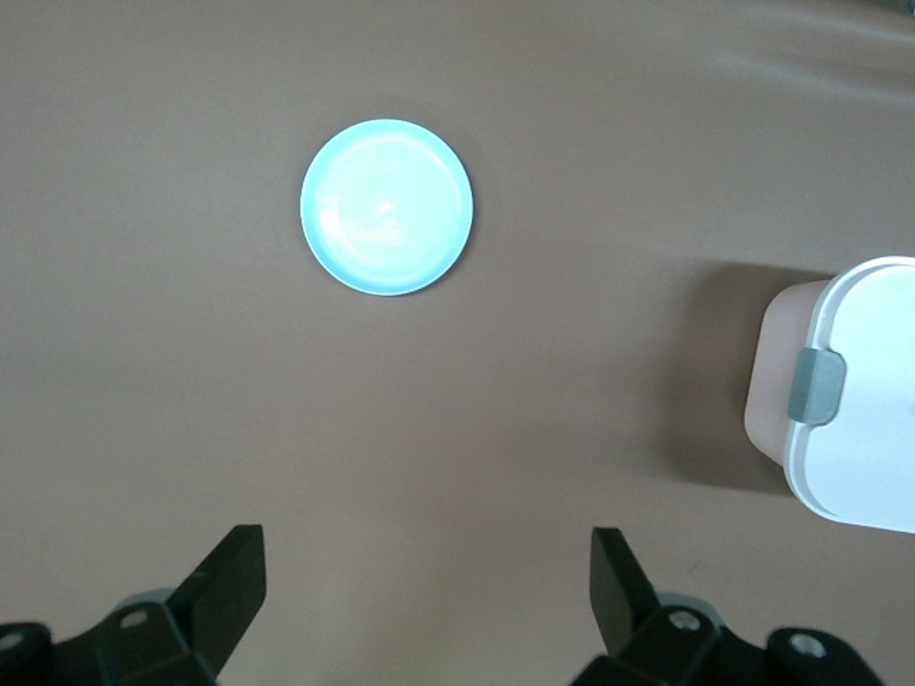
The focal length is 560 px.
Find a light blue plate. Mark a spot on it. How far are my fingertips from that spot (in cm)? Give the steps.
Where the fingertips would meet: at (427, 558), depth ≈ 16.4 cm
Light blue plate: at (386, 189), depth ≈ 60.0 cm
Ahead = object depth - fingertip depth = 60.0 - 16.4 = 43.6 cm
Right of the fingertips ≈ -7.1 cm
Down from the fingertips ≈ -23.5 cm
Straight-line distance = √(ahead² + right² + down²) = √(43.6² + (-7.1)² + (-23.5)²) = 50.0 cm
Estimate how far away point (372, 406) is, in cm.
63.6
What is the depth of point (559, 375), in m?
0.629
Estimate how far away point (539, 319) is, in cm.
62.2
